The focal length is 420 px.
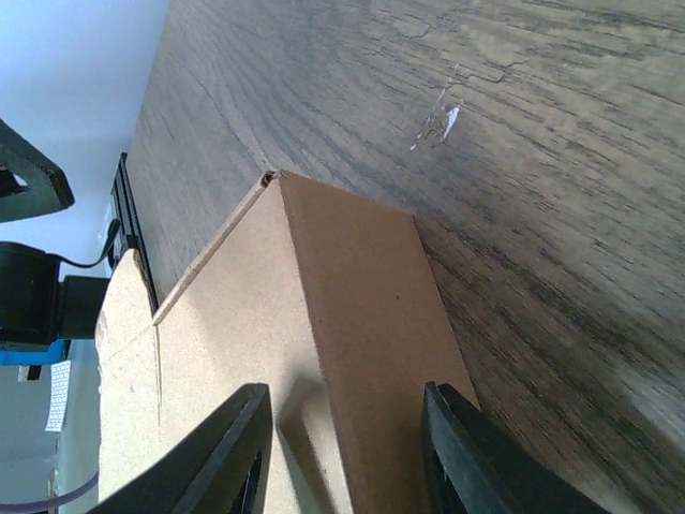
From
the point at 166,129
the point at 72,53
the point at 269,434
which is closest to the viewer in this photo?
the point at 269,434

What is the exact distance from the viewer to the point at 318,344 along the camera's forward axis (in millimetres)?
92

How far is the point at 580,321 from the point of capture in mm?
105

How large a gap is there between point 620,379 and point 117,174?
2.305ft

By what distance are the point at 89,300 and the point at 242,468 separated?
1.284 feet

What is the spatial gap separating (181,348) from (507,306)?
0.362 feet

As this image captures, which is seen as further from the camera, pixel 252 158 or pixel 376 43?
pixel 252 158

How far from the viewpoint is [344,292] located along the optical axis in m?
0.106

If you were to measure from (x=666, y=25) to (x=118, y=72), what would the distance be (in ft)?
2.099

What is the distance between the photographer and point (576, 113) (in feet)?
0.369

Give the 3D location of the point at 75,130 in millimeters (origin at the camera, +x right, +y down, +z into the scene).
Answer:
(-381, -181, 588)

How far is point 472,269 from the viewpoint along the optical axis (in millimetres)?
132

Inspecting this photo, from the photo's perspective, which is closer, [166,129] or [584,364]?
[584,364]

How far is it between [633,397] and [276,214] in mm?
95

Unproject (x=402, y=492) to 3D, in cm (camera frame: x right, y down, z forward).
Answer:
(1.2, 4.9, 8.6)

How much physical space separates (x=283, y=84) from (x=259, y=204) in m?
0.157

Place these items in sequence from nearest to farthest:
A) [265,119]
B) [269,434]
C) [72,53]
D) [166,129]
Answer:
[269,434], [265,119], [166,129], [72,53]

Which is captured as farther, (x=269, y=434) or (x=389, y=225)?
(x=389, y=225)

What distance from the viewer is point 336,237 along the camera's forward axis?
0.376ft

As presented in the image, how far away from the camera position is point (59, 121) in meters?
0.573

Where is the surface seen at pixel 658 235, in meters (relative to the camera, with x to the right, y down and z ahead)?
(0.072, -0.005, 0.095)

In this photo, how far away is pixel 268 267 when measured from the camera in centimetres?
10.9

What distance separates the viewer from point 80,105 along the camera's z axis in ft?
1.878
